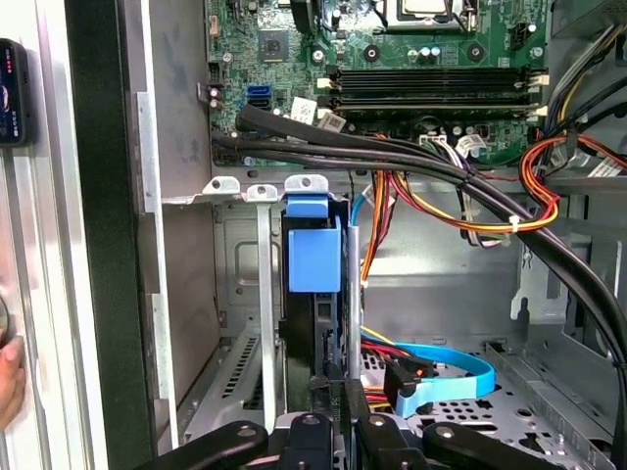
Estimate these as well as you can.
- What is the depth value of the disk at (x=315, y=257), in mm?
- 157 mm
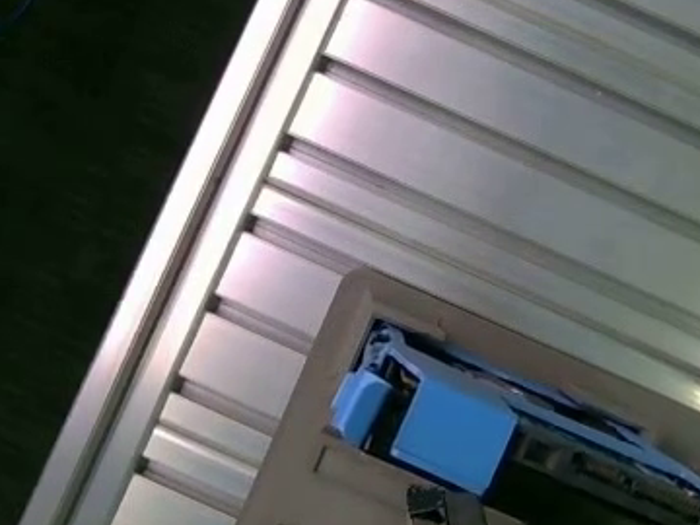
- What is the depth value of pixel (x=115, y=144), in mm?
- 1161 mm
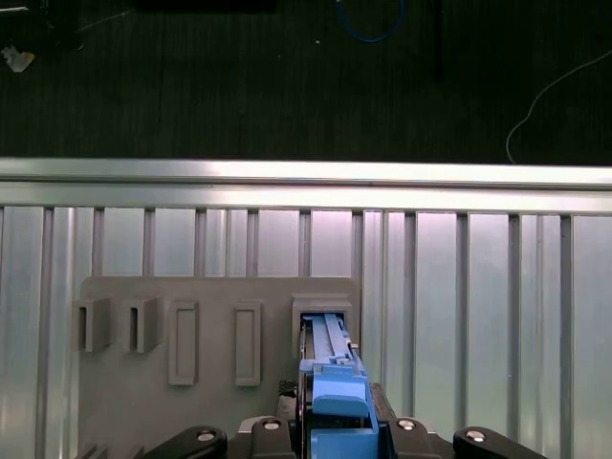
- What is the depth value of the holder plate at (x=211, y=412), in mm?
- 275 mm
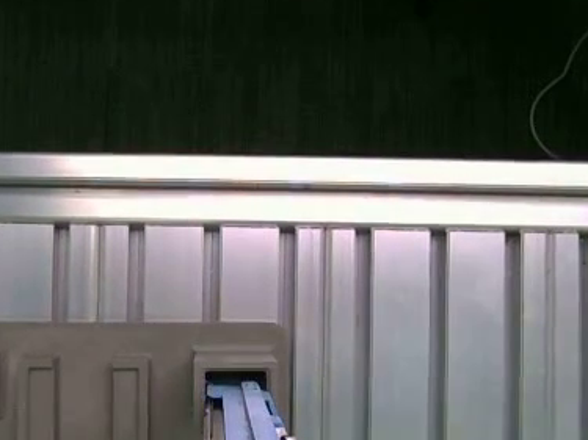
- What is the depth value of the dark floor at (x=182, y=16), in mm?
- 1170 mm
